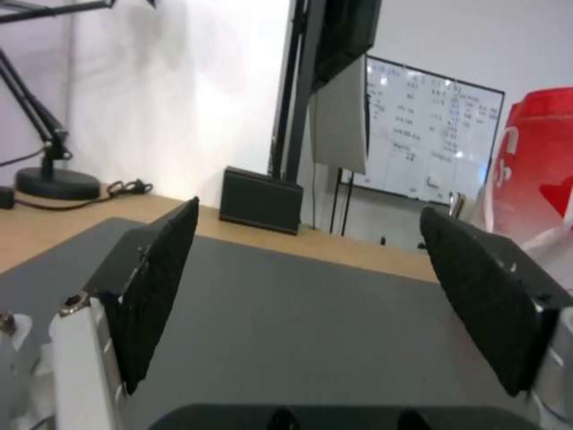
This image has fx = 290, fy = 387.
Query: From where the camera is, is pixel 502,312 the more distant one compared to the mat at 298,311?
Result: no
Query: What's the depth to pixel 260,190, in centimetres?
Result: ~71.9 centimeters
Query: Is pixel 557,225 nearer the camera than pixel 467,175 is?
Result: yes
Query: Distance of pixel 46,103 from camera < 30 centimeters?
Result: no
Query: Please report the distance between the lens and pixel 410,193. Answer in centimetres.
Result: ~328.0 centimeters
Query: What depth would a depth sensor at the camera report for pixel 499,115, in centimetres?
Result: ~312.8 centimeters
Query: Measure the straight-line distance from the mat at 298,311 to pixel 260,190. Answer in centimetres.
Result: ~36.9 centimeters
